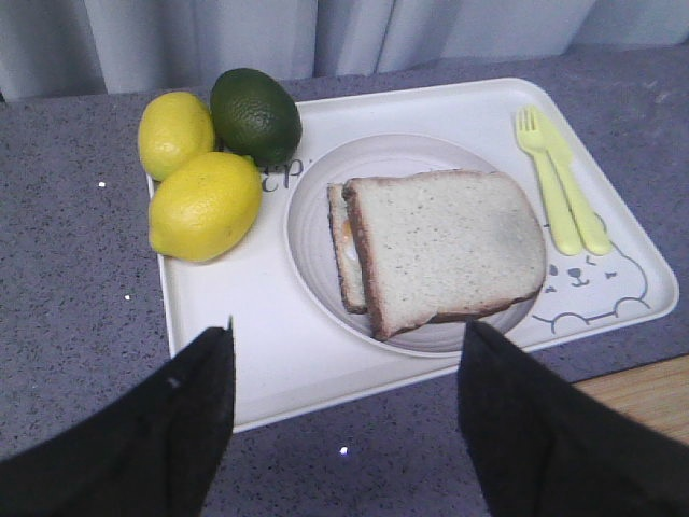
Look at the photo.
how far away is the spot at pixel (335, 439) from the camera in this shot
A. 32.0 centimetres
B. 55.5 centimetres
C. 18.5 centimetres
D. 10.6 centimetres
A
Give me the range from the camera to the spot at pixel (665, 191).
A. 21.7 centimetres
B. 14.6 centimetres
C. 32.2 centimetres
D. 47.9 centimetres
D
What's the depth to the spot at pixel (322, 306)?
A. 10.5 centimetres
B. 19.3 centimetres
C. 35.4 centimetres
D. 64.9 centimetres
C
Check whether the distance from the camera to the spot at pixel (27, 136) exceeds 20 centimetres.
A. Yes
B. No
A
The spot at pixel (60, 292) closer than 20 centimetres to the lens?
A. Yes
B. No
B
